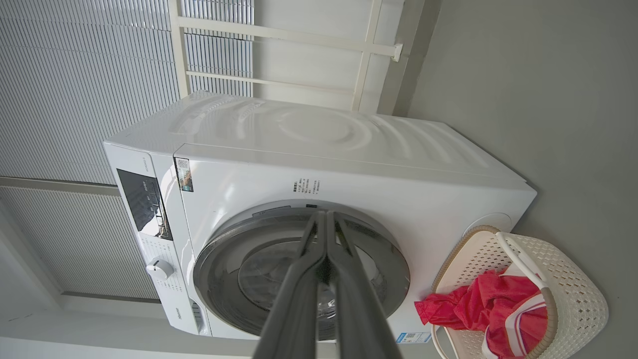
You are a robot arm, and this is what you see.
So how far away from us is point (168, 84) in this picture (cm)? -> 128.6 cm.
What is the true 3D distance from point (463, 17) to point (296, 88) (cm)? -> 78.6 cm.
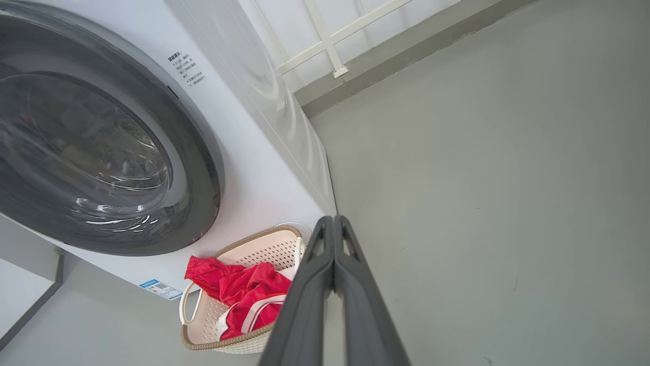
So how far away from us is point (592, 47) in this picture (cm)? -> 69.2 cm.
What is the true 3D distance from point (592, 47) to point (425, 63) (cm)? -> 57.0 cm.
